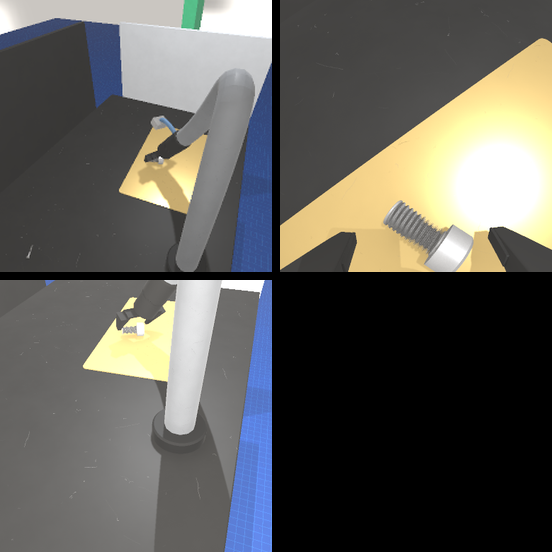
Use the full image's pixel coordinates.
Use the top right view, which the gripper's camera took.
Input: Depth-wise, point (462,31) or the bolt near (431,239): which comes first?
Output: The bolt near (431,239)
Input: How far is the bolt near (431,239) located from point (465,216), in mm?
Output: 34 mm
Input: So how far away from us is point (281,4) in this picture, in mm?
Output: 329 mm
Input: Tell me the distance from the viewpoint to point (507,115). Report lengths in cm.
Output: 15.9 cm
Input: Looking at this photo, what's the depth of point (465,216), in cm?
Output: 13.5 cm
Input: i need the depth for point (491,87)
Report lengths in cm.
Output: 17.0 cm
